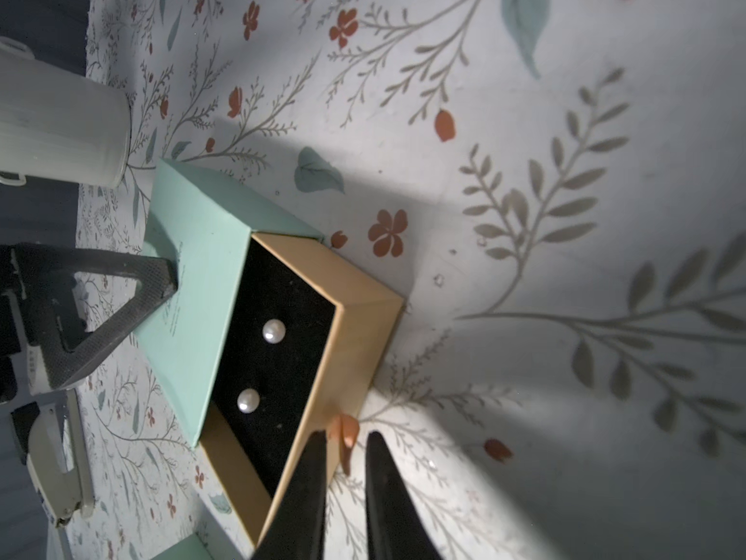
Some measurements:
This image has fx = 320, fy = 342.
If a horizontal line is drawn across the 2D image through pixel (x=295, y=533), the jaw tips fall above it.
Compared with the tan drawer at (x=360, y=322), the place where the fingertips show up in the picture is lower.
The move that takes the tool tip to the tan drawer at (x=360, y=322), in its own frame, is 0 cm to the right, 3 cm up and 1 cm forward.
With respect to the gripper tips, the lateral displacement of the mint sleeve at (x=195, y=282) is 6 cm to the left.
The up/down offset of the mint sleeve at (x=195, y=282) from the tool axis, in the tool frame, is 2 cm up.
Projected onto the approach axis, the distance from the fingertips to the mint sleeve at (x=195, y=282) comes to 5 cm.
